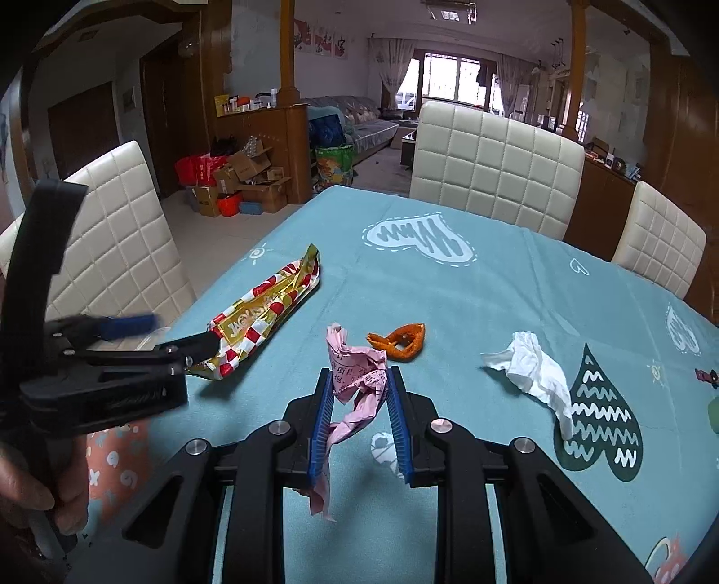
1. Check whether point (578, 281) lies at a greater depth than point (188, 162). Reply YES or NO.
NO
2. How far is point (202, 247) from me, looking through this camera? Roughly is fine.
~1.8 m
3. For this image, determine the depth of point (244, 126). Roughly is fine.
~1.8 m
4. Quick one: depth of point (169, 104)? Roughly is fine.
~1.9 m
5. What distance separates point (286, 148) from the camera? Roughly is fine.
~1.9 m
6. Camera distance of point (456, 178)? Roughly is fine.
~0.5 m
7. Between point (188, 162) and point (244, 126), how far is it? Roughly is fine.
~0.6 m
